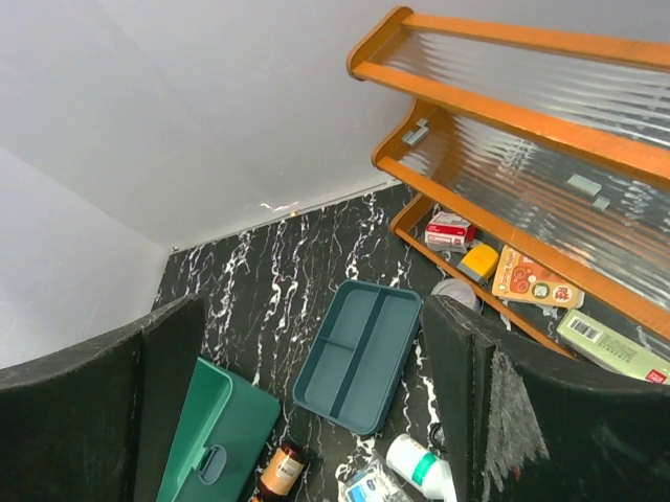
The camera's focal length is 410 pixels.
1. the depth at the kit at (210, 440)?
558 millimeters
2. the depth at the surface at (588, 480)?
62 millimeters
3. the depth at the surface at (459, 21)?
442 millimeters
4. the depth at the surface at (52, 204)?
890 millimeters
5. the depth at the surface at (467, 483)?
105 millimeters
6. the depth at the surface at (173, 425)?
118 millimeters
